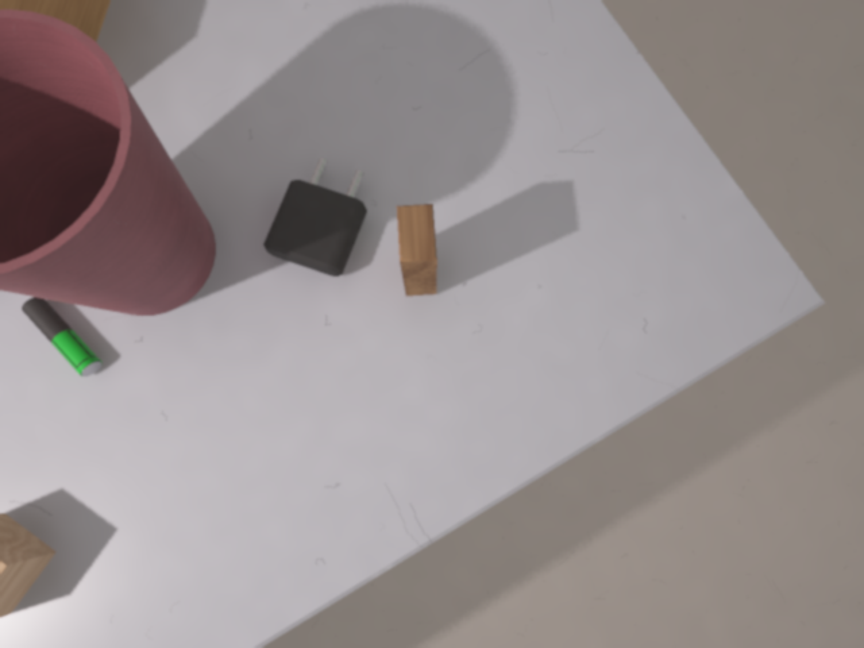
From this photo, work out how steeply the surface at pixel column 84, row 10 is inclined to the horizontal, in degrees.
approx. 90 degrees
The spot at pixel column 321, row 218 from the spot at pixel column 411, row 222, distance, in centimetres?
approx. 6 centimeters
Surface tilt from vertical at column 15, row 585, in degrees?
approx. 0 degrees
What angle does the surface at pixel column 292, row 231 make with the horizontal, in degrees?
approx. 0 degrees
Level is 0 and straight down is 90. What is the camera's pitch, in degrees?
approx. 78 degrees
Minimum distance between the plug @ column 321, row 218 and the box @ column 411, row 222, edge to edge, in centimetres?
approx. 2 centimeters
